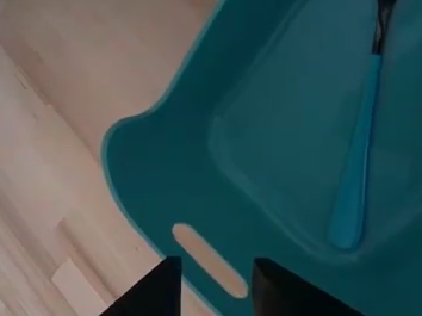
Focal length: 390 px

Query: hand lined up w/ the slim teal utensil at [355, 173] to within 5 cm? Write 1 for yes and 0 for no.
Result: 0
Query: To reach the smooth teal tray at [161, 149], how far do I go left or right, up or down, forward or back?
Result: left 2 cm, up 2 cm, forward 10 cm
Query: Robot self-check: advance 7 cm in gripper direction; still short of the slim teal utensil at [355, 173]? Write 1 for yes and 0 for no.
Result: 1
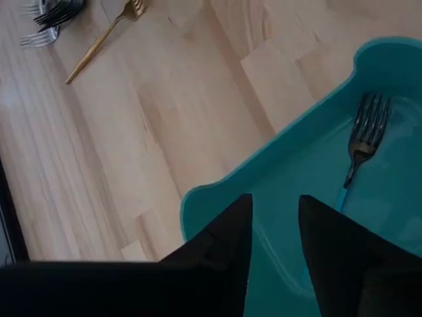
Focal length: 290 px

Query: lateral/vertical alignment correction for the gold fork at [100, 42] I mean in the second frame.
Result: left 22 cm, up 8 cm
